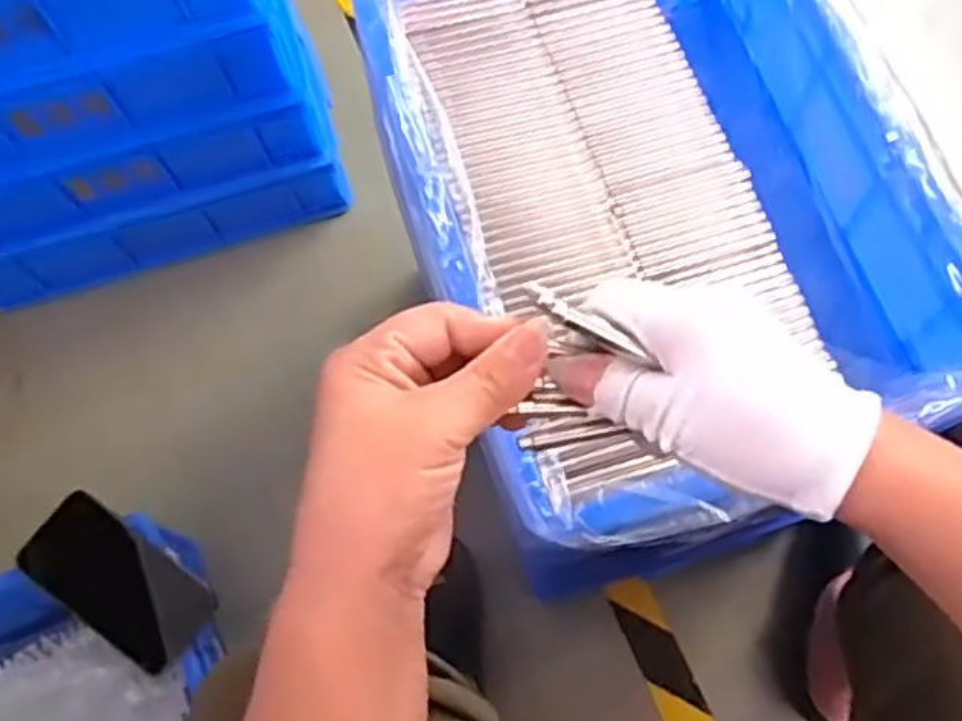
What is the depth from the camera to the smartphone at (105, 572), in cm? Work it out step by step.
Opposite edges: (45, 520), (194, 640)
Real size parallel to the image plane ≈ 15.7 cm
Size in the image = √((194 − 45)² + (640 − 520)²) = 191 px
Focal length ≈ 870 px
Depth = focal length × real size / size in the image = 870 × 15.7 / 191 = 71.5 cm
